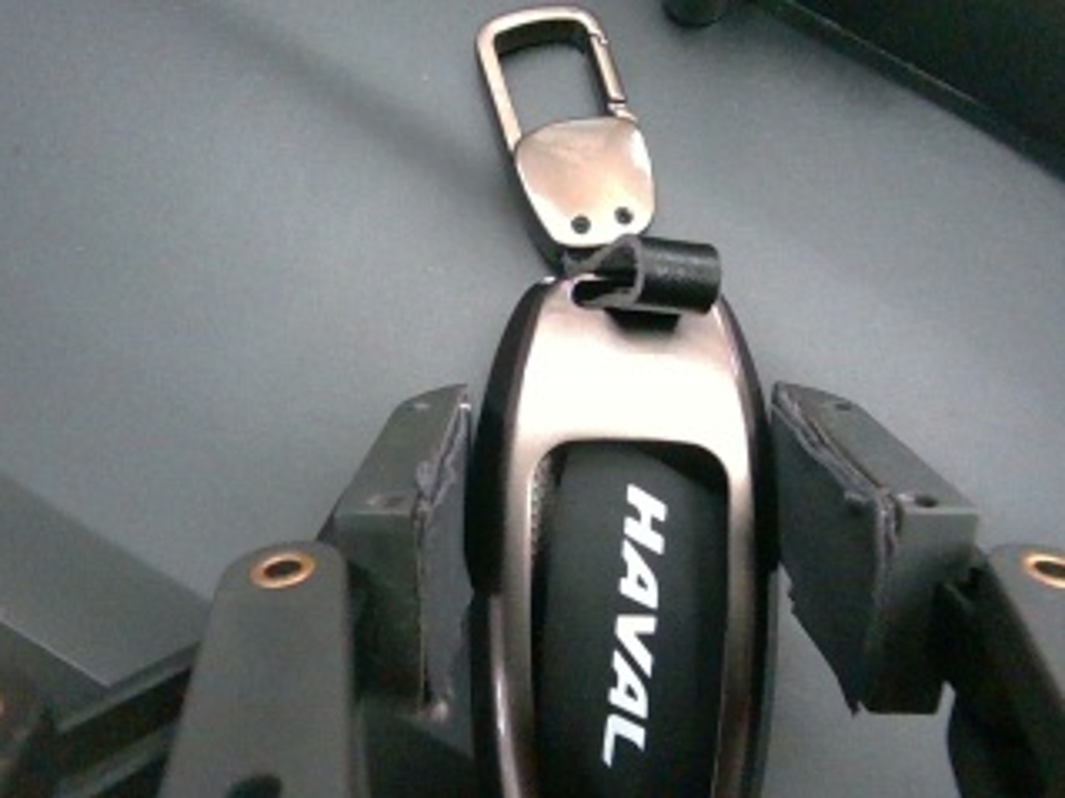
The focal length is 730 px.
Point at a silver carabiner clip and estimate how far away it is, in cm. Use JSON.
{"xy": [582, 158], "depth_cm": 11.7}
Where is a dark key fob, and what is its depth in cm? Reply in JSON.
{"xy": [615, 492], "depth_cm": 8.5}
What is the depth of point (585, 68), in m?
0.123
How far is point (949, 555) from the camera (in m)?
0.068
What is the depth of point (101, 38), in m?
0.120
